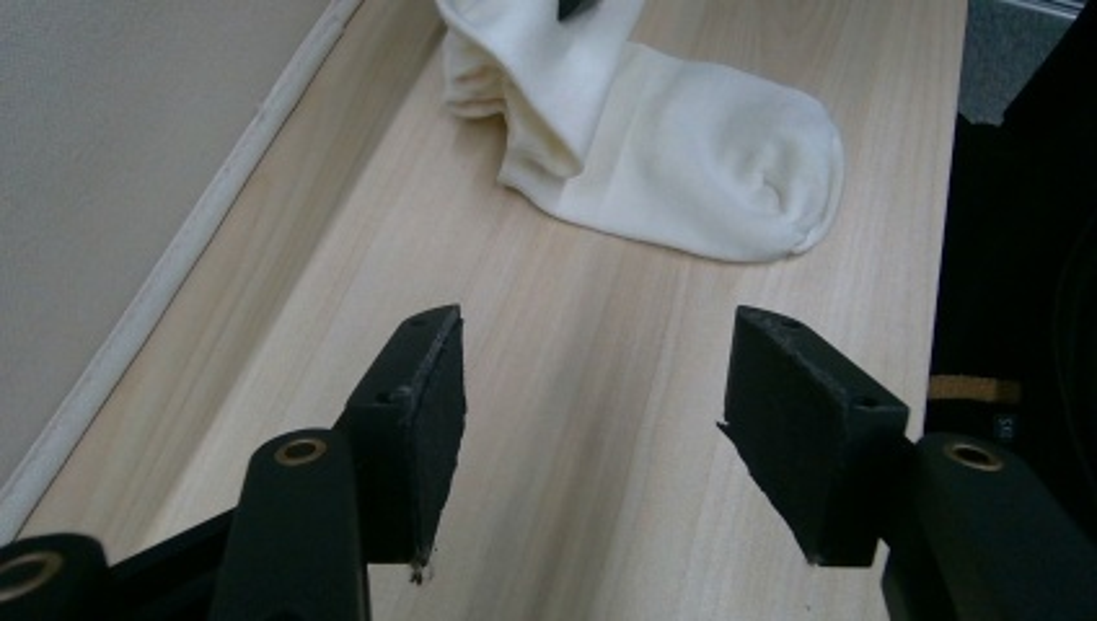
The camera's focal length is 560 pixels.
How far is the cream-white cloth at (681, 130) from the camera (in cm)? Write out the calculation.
Real size ≈ 14.6 cm
Edges: (447, 74), (842, 169)
Apparent size = √((842 − 447)² + (169 − 74)²) = 406 px
Depth = focal length × real size ÷ apparent size = 560 × 14.6 ÷ 406 = 20.1 cm
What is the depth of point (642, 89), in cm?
21.7
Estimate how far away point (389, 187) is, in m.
0.201
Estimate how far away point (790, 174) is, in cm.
20.3
